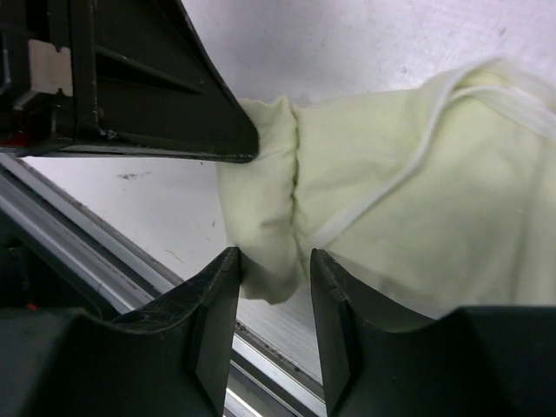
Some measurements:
Tell me the distance from the viewpoint to pixel (302, 343). Use centimetres. A rough figure will do. Just the number.
Answer:
17
Out of pixel (430, 187) and pixel (241, 334), which is closer in?
Answer:
pixel (430, 187)
Hey, which is nearer the camera, pixel (412, 21) or pixel (199, 177)?
Answer:
pixel (412, 21)
How far away does pixel (375, 208) sit from the point where this was shot, in centimetres? A rough figure will do. Just the number.
Answer:
14
I'd like the distance from the camera to pixel (104, 86). Use centimetres. A rough figure will do. Just the number.
Answer:
9
